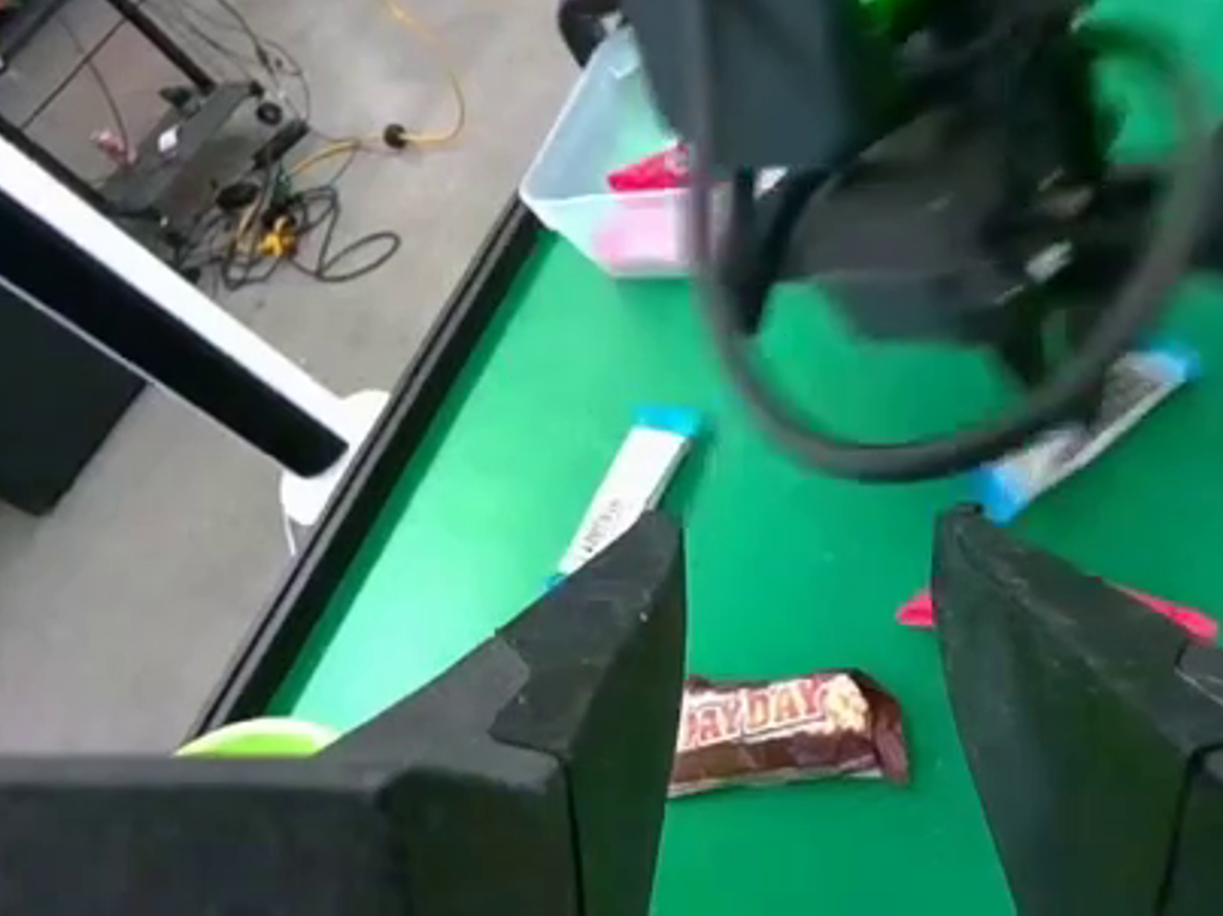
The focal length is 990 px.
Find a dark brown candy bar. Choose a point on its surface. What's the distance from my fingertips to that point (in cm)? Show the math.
Where the fingertips would meet: pixel (813, 552), depth ≈ 11.0 cm
Dark brown candy bar: pixel (805, 729), depth ≈ 30.5 cm
Forward = object depth - fingertip depth = 30.5 - 11.0 = 19.5 cm
Right of the fingertips ≈ 1.6 cm
Down from the fingertips ≈ 9.0 cm
Straight-line distance = √(forward² + right² + down²) = √(19.5² + 1.6² + 9.0²) = 21.5 cm
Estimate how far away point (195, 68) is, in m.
3.093
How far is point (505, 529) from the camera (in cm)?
43.4
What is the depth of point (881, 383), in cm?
38.9
